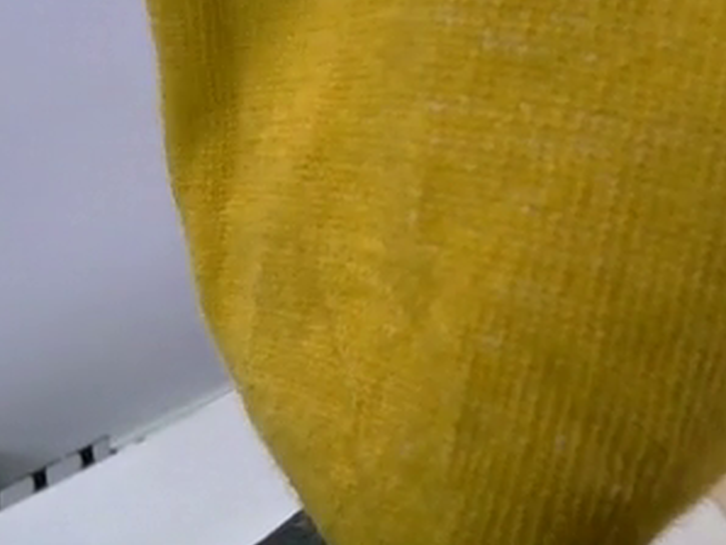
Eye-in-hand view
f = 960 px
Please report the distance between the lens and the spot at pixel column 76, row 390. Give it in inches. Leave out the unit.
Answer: 24.5
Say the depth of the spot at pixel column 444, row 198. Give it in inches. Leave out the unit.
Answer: 2.6
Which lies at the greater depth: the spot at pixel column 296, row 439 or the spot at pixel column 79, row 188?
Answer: spot at pixel column 79, row 188
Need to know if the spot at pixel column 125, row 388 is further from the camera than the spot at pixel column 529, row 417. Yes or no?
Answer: Yes.
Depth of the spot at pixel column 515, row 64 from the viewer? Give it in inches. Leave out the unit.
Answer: 2.4
